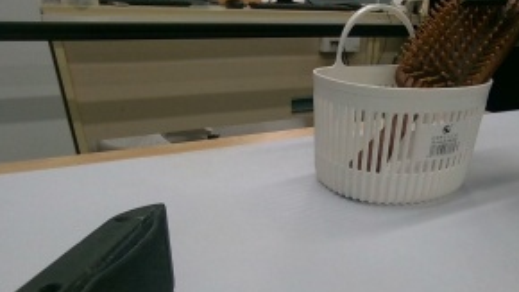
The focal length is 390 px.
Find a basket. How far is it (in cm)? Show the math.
Pixel: (396, 133)
Edges: (313, 85), (476, 133)
Apparent size = √((476 - 313)² + (133 - 85)²) = 170 px
True size ≈ 14.6 cm
Distance = focal length · true size / apparent size = 390 · 14.6 / 170 = 33.5 cm
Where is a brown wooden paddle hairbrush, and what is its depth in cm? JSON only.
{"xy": [457, 51], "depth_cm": 35.6}
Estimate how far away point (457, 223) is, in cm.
31.6
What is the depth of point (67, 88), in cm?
122.9
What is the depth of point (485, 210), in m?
0.338
